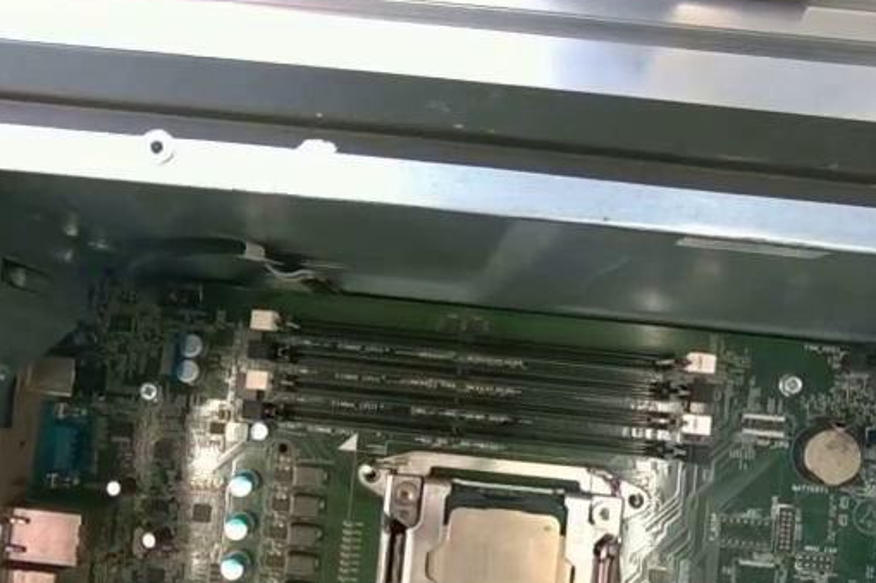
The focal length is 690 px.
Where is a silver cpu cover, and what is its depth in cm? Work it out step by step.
Position in the image: (508, 539)
Endpoints: (382, 557), (616, 578)
Size in the image = √((616 − 382)² + (578 − 557)²) = 235 px
True size ≈ 8.1 cm
Depth = focal length × true size / size in the image = 690 × 8.1 / 235 = 23.8 cm
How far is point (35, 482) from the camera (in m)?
0.23
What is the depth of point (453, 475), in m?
0.24
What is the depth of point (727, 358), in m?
0.24
